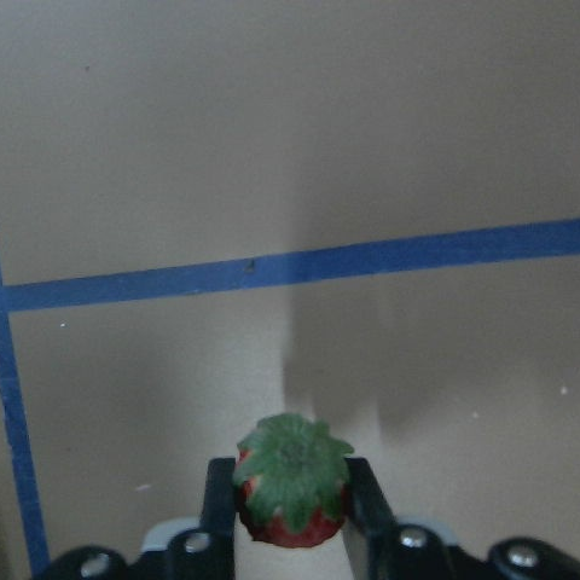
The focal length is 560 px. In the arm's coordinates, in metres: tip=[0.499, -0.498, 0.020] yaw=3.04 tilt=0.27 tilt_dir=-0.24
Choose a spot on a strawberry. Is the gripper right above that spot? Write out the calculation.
Strawberry: pixel (290, 474)
Where the gripper would land: (288, 494)
Error right in the image ≈ 0.005 m
Error up in the image ≈ 0.015 m
Image right, in the arm's axes = (cos(yaw), sin(yaw)) = (cos(3.04), sin(3.04)) = (-0.995, 0.101)
Image up, in the arm's axes = (-sin(yaw), cos(yaw)) = (-0.101, -0.995)
Move = error right × image right + error up × image up = 0.005 × (-0.995, 0.101) + 0.015 × (-0.101, -0.995) = (-0.006, -0.014) m
New position = tip + move = (0.499, -0.498) + (-0.006, -0.014) = (0.493, -0.512) m
Length of the move = √((-0.006)² + (-0.014)²) = 0.015 m
Lined up (within 0.02 m)? 0.015 < 0.02, so yes
